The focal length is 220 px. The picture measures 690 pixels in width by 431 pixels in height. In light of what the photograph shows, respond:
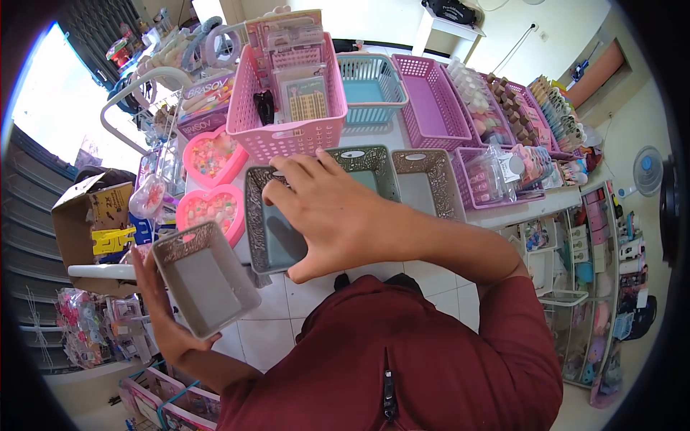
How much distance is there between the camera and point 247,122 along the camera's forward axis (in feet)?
1.179

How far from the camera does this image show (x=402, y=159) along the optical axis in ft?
1.173

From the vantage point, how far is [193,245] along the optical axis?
28.5cm

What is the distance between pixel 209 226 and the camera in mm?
283

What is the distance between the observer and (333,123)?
11.96 inches

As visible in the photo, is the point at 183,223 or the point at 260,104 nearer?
the point at 183,223

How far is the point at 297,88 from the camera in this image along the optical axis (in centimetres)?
36.3

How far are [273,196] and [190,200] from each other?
255 millimetres

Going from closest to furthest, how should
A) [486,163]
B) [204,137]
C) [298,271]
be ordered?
[298,271], [486,163], [204,137]

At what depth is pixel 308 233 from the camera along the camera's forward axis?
20.2 cm

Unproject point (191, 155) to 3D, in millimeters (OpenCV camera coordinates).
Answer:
(-309, -115, 374)

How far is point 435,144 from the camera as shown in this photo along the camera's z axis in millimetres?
391

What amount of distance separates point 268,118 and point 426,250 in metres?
0.391

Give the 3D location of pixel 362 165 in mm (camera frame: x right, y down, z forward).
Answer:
(40, -79, 385)

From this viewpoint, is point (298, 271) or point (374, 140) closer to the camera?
point (298, 271)

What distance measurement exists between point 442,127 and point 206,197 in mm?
510

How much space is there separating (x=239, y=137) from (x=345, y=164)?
180mm

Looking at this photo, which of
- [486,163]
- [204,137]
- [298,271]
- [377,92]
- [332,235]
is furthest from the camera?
[377,92]

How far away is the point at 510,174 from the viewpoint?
288 millimetres

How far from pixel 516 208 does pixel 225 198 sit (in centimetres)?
62.1

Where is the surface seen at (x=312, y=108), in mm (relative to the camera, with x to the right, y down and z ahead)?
(-51, -191, 382)

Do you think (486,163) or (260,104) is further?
(260,104)

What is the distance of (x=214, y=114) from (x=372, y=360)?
485mm
